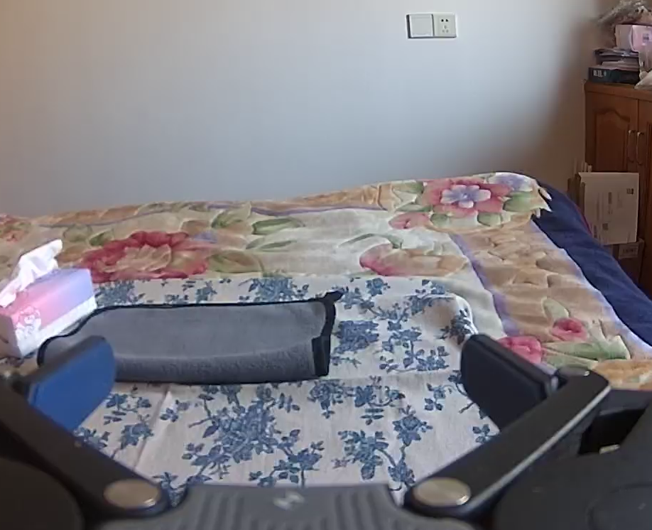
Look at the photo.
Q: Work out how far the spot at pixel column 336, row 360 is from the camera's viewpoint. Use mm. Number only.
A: 514
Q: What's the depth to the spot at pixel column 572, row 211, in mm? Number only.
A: 977
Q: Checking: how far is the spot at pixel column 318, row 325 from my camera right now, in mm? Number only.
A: 561
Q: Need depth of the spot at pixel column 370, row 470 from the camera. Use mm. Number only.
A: 356
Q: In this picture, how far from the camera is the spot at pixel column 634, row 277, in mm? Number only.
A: 1433
